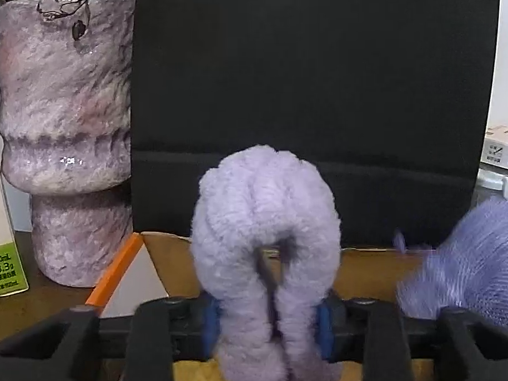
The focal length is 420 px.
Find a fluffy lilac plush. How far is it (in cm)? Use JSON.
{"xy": [263, 197], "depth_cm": 11.5}
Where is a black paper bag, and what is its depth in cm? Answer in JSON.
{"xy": [322, 24], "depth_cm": 25.7}
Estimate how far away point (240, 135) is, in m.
0.283
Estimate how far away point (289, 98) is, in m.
0.274
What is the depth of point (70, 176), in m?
0.281
